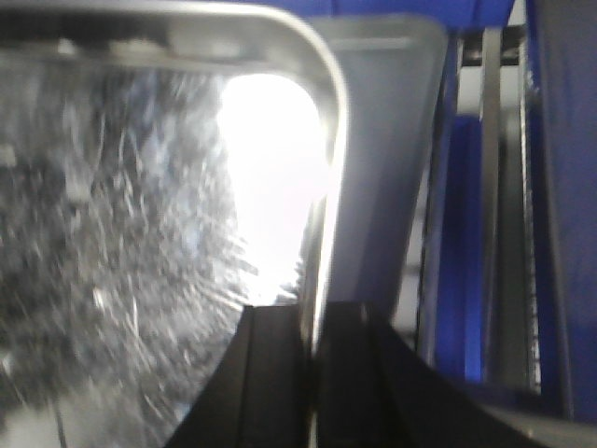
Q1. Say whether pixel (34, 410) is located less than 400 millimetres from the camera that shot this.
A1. yep

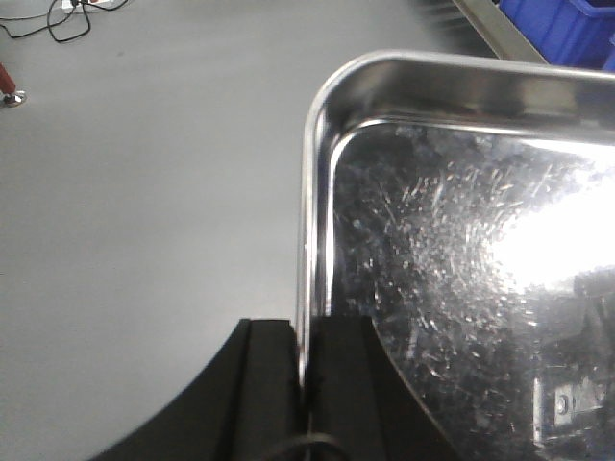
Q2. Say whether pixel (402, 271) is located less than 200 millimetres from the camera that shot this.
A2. yep

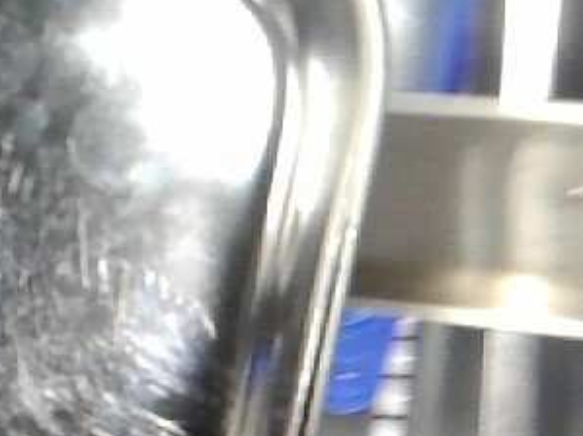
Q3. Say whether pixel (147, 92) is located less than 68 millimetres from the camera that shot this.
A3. nope

